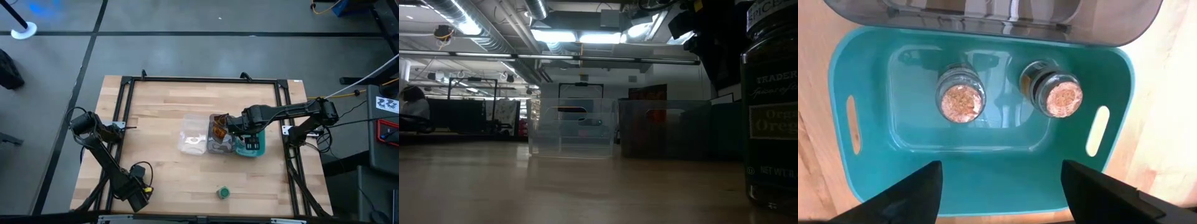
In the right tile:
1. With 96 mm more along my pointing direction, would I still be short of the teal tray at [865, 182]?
no
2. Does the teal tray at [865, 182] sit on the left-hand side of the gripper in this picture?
yes
